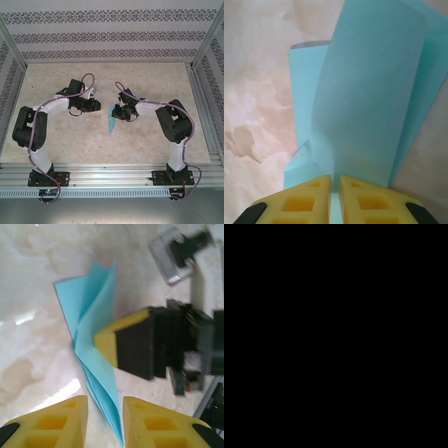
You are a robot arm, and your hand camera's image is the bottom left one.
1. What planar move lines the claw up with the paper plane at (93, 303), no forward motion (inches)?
Left 0.5 inches, then up 0.8 inches
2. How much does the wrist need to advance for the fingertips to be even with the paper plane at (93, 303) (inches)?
Approximately 4.6 inches
